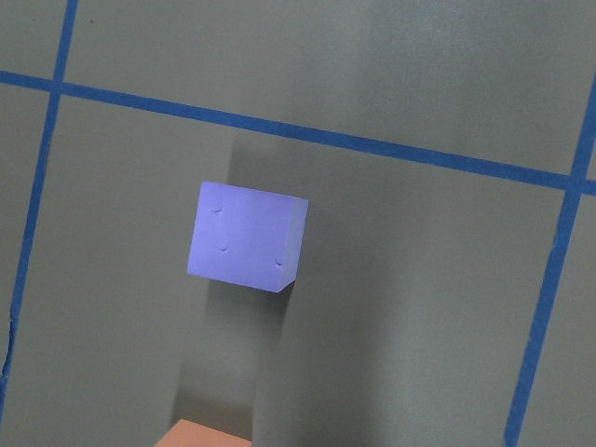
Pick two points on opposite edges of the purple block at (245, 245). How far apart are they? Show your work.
Real span ≈ 6.0 cm
Endpoints: (239, 284), (255, 190)
Apparent span = √((255 - 239)² + (284 - 190)²) = 95 px
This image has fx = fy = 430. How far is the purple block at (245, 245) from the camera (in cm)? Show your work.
Distance from the camera = focal length × real span / apparent span = 430 × 6.0 / 95 = 27.2 cm
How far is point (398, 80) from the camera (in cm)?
31.1
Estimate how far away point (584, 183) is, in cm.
29.0
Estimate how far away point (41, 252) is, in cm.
36.5
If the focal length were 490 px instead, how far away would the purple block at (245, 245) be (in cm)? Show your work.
Distance from the camera = focal length × real span / apparent span = 490 × 6.0 / 95 = 30.9 cm
